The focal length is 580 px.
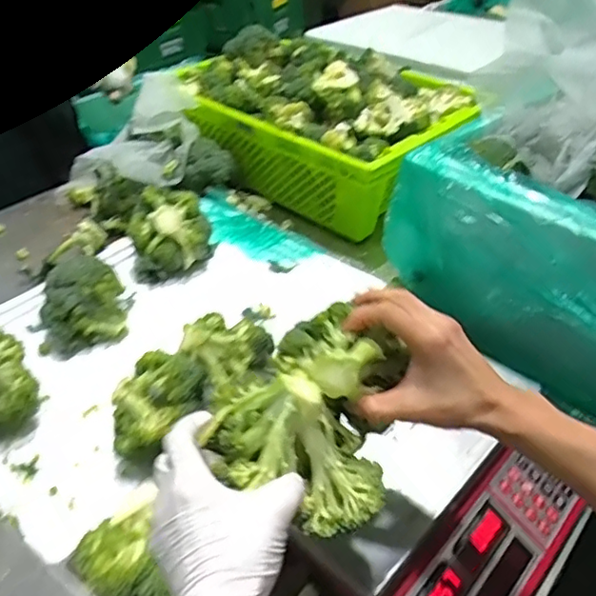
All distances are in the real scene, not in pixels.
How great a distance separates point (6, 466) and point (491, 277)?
60.2 centimetres

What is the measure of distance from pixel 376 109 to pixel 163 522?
0.835m

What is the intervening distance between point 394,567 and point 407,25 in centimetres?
157.0

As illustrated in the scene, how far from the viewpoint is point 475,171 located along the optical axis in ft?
2.262

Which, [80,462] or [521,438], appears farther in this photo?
[80,462]

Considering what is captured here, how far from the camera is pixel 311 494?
40.2 cm

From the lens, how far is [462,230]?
71.9 cm

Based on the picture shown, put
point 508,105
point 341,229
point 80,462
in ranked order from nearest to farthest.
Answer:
point 80,462
point 508,105
point 341,229

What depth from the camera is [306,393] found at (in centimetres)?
39.1

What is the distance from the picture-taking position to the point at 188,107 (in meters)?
1.120

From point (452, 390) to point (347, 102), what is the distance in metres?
0.700

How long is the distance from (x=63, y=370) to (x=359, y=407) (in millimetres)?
480

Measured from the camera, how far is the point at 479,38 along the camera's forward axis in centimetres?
144.7

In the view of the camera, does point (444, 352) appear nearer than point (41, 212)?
Yes

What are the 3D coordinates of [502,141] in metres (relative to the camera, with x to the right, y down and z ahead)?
(0.267, -0.205, 0.761)

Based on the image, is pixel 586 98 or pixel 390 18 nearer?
pixel 586 98

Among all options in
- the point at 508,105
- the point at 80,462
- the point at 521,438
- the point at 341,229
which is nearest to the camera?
the point at 521,438

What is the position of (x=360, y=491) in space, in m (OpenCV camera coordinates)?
(0.043, 0.133, 0.398)

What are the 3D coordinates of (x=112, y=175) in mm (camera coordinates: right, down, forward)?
(-313, -207, 983)

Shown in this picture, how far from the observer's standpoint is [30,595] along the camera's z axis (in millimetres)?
400

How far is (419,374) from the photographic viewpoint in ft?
1.341

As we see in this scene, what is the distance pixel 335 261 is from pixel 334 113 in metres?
0.291

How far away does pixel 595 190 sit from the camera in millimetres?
727
